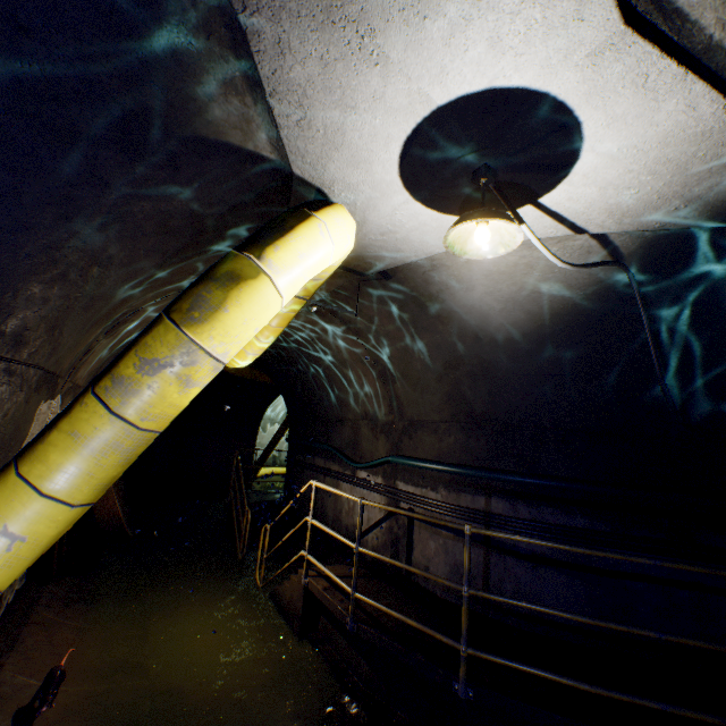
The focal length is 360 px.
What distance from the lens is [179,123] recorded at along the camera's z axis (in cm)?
217

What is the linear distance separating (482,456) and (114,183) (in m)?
4.56

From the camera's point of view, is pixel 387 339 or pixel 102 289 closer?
pixel 102 289

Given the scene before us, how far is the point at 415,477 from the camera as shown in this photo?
547 centimetres

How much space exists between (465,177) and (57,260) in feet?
9.27

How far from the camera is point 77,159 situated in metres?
2.05

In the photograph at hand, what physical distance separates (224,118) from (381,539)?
5864mm

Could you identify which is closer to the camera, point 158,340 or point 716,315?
point 158,340

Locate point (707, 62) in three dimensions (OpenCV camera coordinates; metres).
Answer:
(1.65, -1.43, 1.74)

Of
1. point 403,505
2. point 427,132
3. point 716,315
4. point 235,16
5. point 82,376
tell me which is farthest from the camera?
point 403,505

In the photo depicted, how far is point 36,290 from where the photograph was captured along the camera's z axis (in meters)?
2.47

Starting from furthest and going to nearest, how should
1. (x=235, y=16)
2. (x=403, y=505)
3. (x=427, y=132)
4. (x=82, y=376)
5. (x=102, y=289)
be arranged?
(x=403, y=505) > (x=82, y=376) > (x=102, y=289) > (x=427, y=132) > (x=235, y=16)

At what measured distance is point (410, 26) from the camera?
1.61 metres

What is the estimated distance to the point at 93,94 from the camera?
1854 mm

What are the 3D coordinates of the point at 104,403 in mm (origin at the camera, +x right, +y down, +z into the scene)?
(-1243, 194, 1749)

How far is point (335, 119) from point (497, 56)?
0.90 metres

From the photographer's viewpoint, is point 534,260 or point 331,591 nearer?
point 534,260

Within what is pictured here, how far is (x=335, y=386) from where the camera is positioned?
295 inches

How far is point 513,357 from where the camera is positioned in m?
4.26

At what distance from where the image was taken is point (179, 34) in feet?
5.77

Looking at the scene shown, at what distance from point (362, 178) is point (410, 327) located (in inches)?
97.3

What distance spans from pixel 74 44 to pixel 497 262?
333 cm

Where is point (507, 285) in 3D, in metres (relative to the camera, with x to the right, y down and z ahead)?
(1.51, -0.81, 3.79)
